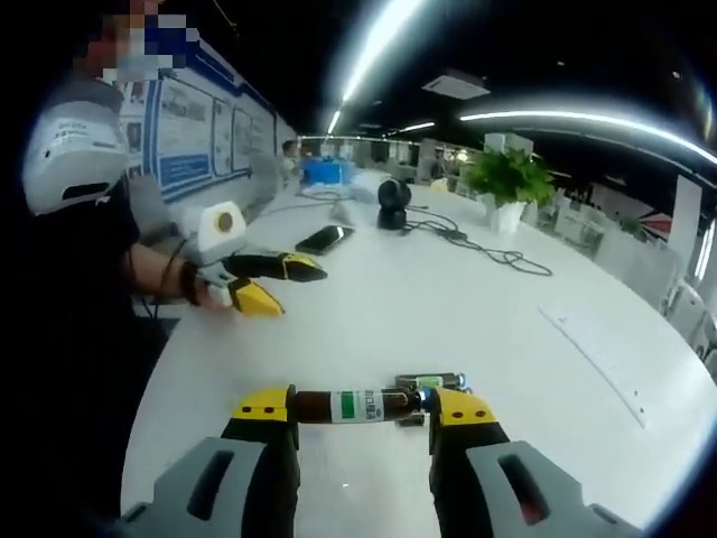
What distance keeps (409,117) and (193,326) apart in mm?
6249

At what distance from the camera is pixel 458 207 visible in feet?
3.532

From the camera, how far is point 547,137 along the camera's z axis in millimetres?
3094

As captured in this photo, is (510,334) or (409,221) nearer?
(510,334)

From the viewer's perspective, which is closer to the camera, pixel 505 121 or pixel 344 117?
pixel 505 121

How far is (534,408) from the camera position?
176 millimetres

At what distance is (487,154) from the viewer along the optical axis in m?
0.698

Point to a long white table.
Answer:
[528, 336]

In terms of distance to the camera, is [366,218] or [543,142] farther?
[543,142]

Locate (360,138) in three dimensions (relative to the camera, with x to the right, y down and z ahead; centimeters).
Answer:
(-26.8, -350.1, 526.8)

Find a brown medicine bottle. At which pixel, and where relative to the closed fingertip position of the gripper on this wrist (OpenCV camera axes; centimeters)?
(361,405), offset (-1.6, 0.2, -3.2)

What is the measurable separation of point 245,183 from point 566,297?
166.30 inches

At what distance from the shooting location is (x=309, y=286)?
0.365 m

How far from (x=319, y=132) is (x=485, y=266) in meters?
6.234

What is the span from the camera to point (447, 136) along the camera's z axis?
490.3 cm

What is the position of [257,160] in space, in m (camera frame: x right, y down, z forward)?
(-2.123, -2.176, 3.693)

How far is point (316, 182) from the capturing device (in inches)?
47.46

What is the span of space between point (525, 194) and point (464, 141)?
17.993 ft

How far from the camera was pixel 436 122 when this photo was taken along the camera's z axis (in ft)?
15.656
